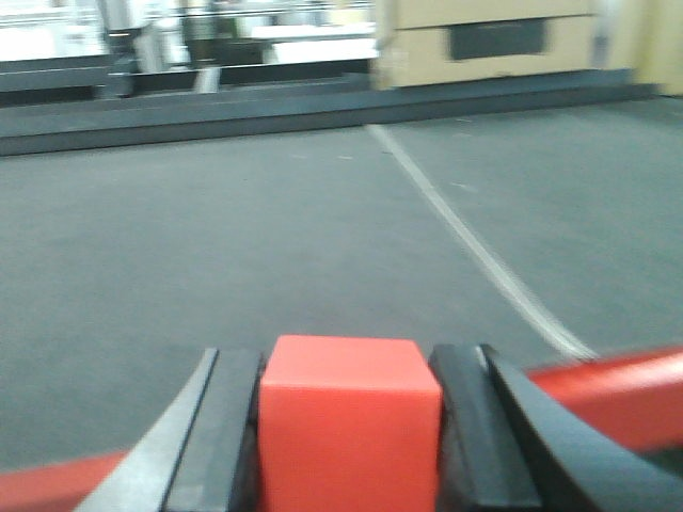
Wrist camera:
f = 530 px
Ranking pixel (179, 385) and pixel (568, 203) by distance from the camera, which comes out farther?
Pixel (568, 203).
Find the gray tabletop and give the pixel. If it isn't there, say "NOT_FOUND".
(268, 234)
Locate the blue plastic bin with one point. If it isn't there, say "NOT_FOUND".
NOT_FOUND
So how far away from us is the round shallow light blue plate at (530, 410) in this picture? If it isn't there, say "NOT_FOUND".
NOT_FOUND
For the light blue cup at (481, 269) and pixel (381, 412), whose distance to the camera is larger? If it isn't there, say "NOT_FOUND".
NOT_FOUND
